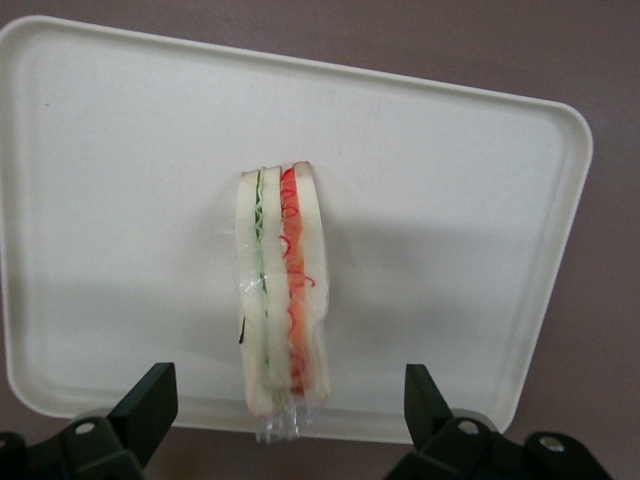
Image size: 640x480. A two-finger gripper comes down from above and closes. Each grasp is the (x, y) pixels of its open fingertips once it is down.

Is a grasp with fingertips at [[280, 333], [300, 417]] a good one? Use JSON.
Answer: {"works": false, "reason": "finger_hits_object"}

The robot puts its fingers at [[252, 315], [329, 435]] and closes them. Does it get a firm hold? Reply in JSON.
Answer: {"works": false, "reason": "slips"}

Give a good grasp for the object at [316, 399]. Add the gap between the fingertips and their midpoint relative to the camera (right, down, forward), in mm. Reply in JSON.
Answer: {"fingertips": [[223, 301], [347, 290]], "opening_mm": 69, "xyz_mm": [-21, 28, 217]}

